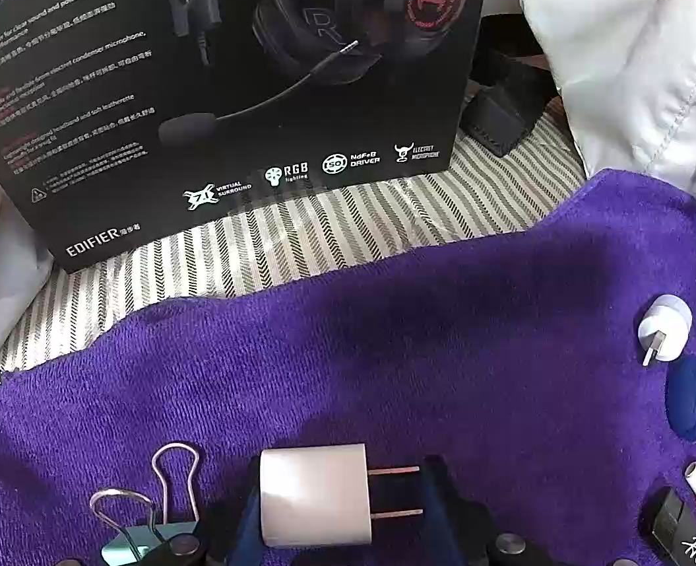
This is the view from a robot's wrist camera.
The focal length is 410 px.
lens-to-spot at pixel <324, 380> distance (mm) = 129
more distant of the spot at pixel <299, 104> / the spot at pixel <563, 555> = spot at pixel <299, 104>
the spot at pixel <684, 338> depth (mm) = 127
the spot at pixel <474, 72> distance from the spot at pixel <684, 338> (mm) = 210
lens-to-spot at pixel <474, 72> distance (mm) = 246
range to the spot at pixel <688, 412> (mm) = 114
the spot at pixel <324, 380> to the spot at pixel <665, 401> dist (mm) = 144
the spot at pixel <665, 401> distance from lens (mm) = 128
